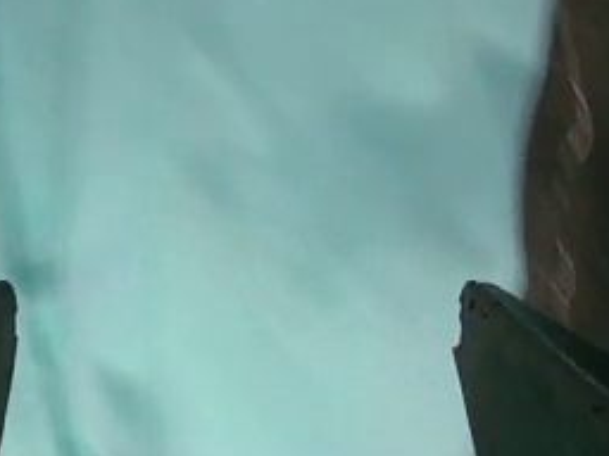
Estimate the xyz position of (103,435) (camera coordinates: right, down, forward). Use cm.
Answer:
(-6.4, 6.6, 29.5)

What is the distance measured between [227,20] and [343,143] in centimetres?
4.5

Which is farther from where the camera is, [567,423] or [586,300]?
[586,300]

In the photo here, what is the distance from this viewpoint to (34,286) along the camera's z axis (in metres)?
0.275

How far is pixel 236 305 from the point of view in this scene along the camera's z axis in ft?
0.895

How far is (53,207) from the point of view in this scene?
0.864 ft

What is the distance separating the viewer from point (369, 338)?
0.274m

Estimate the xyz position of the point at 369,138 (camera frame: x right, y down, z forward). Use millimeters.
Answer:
(17, -24, 252)

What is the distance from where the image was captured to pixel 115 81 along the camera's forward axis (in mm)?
246

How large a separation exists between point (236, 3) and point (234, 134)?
35 mm

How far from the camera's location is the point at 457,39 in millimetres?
242

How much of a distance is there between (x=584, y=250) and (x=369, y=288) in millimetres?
61

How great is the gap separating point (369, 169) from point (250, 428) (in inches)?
3.64

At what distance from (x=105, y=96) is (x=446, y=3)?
0.093 m

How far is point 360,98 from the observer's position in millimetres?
248

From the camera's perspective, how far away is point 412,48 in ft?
0.798

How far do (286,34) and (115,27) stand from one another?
0.045 metres

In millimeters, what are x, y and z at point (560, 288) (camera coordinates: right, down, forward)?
(73, 17, 273)

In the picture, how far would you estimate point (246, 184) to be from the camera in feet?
0.842
